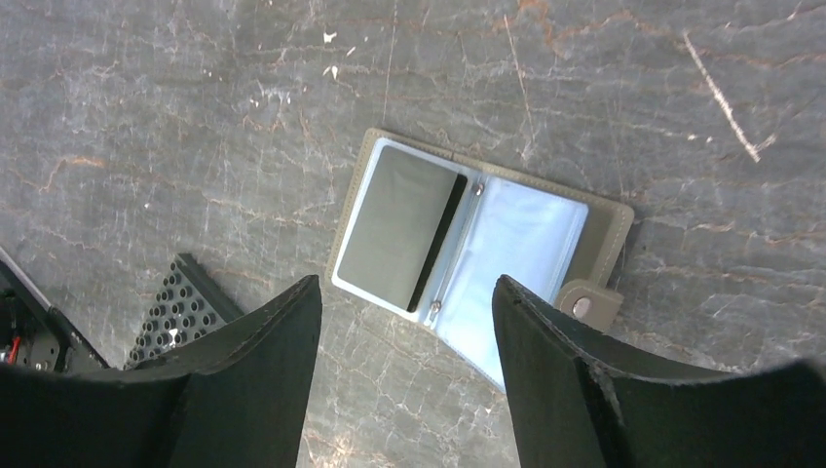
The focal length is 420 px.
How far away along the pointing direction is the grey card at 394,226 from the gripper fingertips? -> ~3.1 in
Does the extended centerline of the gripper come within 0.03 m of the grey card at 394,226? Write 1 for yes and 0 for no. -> 0
